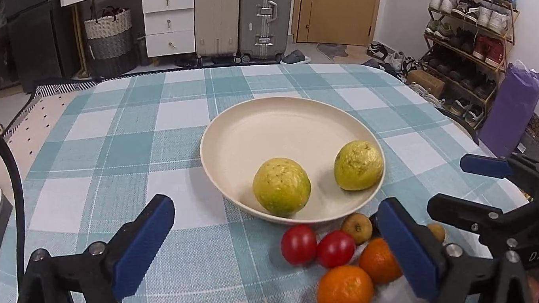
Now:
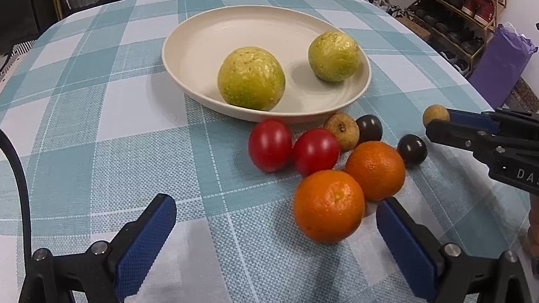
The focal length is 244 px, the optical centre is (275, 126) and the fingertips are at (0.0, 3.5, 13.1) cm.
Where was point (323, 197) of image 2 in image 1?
[339, 289]
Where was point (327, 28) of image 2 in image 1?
[348, 120]
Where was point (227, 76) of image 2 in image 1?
[262, 186]
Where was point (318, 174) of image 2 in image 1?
[337, 269]
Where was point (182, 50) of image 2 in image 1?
[216, 147]
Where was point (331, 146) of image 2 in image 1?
[348, 245]
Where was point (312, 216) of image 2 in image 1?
[331, 302]
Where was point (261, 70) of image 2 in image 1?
[291, 181]
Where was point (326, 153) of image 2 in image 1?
[344, 251]
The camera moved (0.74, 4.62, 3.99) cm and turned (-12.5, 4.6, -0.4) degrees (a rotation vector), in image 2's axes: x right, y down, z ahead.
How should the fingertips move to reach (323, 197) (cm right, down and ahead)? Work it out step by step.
In image 1: (339, 289)
Lens distortion: too large to triangulate
Depth ≈ 13.2 cm
Right of the camera ≈ 2.7 cm
Down from the camera ≈ 4.0 cm
Offset = (right, down, depth) − fingertips = (2.7, 4.0, 13.2) − (0.0, 3.5, 13.1) = (2.7, 0.5, 0.1) cm
Is that point where the fingertips would close? maybe
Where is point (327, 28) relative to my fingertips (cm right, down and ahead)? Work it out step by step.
In image 1: (348, 120)
Lens distortion: too large to triangulate
Depth ≈ 30.8 cm
Right of the camera ≈ 7.2 cm
Down from the camera ≈ -13.4 cm
Offset = (right, down, depth) − fingertips = (7.2, -13.4, 30.8) − (0.0, 3.5, 13.1) = (7.2, -16.9, 17.7) cm
Is that point where the fingertips would close? no
